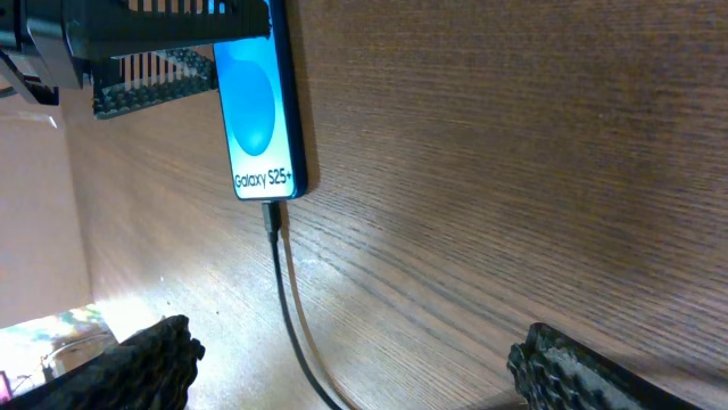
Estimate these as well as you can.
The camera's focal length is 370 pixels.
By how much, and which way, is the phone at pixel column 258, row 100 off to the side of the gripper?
About 59 mm left.
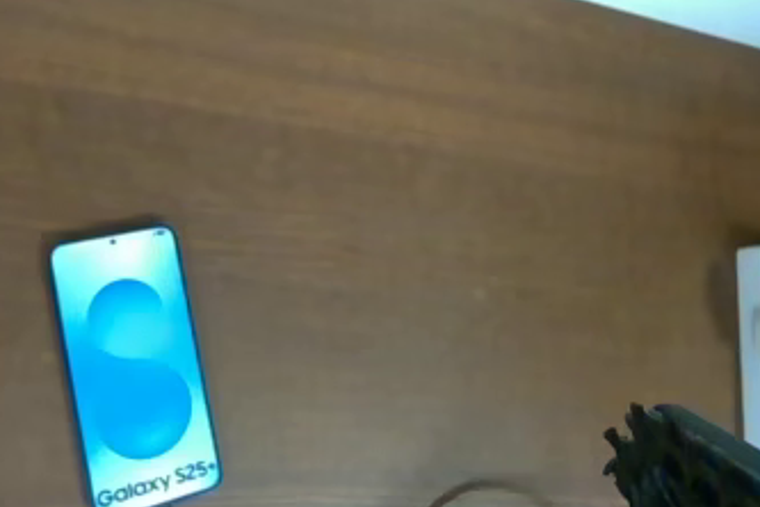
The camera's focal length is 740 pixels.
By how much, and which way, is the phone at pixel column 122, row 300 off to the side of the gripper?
About 104 mm left.
